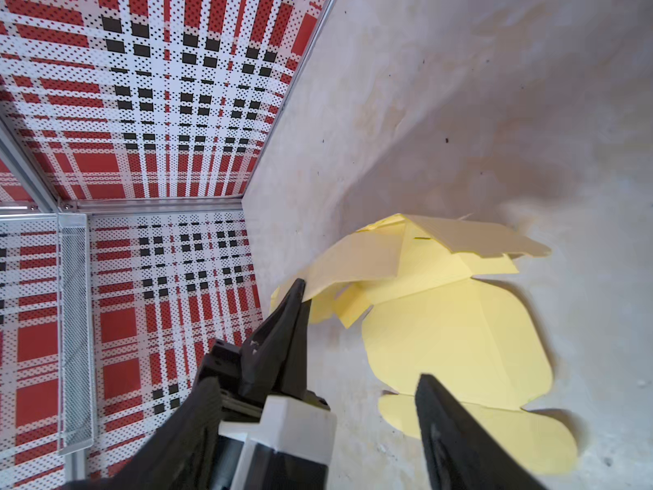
estimated depth of pixel 207,231:
32in
sensor-to-pixel 327,455 distance:
5in
point-to-point distance pixel 327,455–pixel 482,115:
10in
